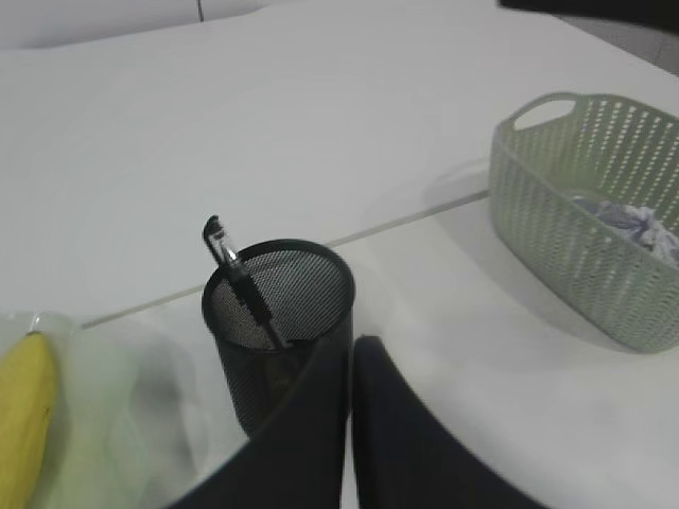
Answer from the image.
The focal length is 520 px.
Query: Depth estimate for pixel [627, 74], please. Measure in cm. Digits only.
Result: 69.6
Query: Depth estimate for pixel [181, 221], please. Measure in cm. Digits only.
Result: 49.3
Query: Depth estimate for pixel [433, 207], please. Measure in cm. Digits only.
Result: 50.1
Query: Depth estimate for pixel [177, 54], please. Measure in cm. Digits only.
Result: 78.1
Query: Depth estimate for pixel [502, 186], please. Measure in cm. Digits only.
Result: 41.9
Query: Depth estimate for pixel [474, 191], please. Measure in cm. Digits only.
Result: 51.9
